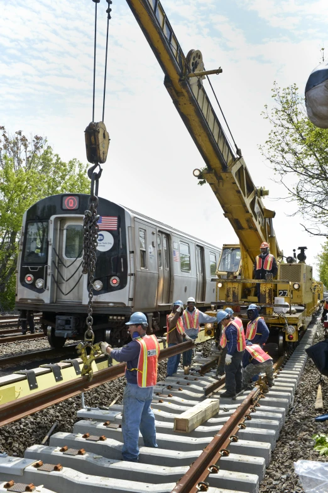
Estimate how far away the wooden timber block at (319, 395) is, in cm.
744.9
